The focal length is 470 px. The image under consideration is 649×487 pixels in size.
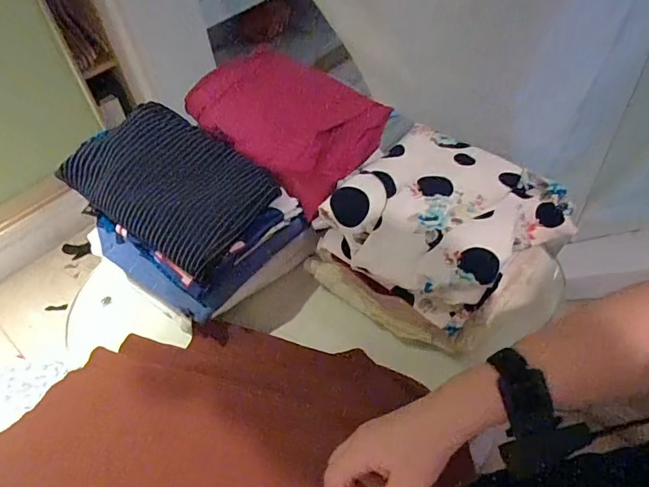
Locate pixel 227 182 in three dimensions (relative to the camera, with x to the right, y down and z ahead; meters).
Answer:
(-0.115, -0.072, 0.562)

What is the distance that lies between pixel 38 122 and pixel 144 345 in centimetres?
104.4

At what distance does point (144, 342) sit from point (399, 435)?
0.335 meters

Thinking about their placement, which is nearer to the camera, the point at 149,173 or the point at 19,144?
the point at 149,173

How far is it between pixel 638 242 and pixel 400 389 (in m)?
0.582

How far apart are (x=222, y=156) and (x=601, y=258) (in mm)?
700

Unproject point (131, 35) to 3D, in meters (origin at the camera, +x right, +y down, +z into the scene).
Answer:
(-0.529, -0.571, 1.300)

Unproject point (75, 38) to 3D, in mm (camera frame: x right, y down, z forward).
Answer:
(-656, -539, 1247)

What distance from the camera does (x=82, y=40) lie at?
125.8cm

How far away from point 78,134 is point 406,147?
1137 millimetres

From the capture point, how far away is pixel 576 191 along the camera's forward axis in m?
1.017

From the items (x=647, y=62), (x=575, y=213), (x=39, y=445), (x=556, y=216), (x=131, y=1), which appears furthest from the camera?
(x=131, y=1)

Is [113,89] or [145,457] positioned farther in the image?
[113,89]

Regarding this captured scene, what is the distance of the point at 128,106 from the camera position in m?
1.437

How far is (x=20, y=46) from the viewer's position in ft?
3.899

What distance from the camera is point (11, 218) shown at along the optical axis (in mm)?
1346

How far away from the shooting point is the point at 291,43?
54.59 inches

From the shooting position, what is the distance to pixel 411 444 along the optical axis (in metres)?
0.401

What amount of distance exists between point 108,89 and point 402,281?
4.013 ft

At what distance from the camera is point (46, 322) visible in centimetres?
128.0

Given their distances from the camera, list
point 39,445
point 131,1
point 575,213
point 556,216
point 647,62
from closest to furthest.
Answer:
1. point 39,445
2. point 556,216
3. point 647,62
4. point 575,213
5. point 131,1

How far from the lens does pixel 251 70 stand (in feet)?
1.893
